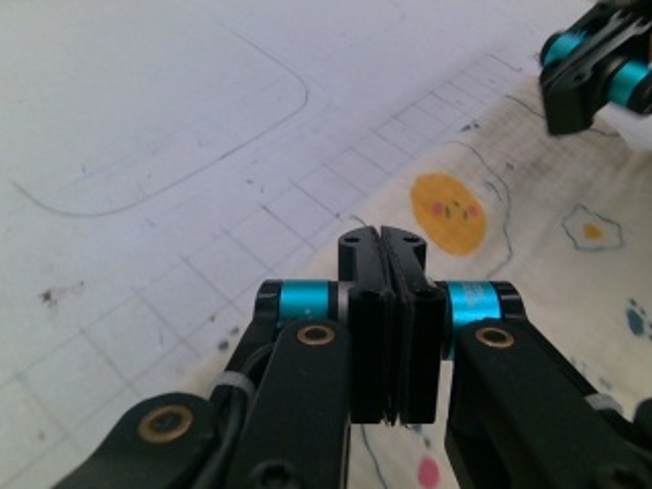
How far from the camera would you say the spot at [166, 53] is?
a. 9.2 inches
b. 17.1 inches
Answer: a.
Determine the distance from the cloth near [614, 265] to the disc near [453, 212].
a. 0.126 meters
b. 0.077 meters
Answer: b.
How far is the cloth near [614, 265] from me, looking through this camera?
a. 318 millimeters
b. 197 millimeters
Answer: b.
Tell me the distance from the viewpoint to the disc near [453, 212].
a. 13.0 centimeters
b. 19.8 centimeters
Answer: b.
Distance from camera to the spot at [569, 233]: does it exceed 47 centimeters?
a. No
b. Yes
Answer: a.
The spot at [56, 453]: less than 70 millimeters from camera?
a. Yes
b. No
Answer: b.
